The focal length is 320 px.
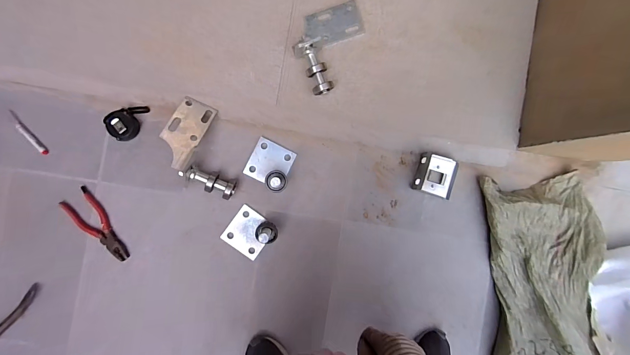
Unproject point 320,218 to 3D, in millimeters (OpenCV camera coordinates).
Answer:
(15, 103, 793)

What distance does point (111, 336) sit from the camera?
0.721 meters

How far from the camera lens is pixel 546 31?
2.372 feet

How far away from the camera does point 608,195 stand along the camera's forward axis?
839 millimetres

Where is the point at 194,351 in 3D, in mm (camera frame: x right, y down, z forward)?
(-280, 404, 741)

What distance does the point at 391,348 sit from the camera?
1.581ft

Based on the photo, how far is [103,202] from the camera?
0.736m

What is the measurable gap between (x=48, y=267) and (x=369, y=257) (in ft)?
2.400

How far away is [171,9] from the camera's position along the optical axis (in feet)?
2.338

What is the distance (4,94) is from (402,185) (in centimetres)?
94.3

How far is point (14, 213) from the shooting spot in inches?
27.80

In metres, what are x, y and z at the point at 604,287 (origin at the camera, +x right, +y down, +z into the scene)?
(0.703, 0.267, 0.773)

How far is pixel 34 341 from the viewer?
71.1cm

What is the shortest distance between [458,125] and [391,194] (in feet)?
0.771

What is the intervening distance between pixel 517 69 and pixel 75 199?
1.086m

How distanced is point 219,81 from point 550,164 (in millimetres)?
850

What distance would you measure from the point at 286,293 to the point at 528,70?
79.8 centimetres

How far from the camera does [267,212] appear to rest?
77.5 centimetres
